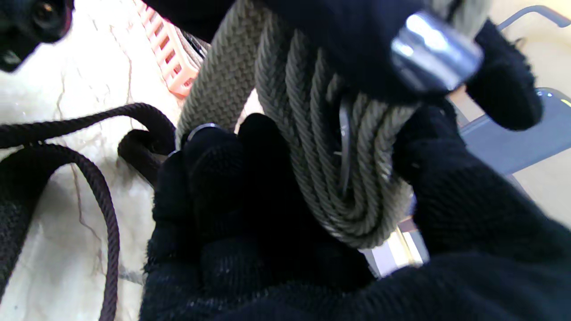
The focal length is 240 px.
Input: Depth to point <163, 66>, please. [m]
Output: about 0.338m
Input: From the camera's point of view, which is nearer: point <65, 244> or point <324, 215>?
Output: point <324, 215>
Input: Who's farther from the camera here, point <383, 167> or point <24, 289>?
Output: point <24, 289>
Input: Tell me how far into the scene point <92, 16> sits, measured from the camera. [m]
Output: about 0.289m
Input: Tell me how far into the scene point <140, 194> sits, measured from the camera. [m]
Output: about 0.229m
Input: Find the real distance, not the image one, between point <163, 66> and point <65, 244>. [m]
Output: about 0.255m
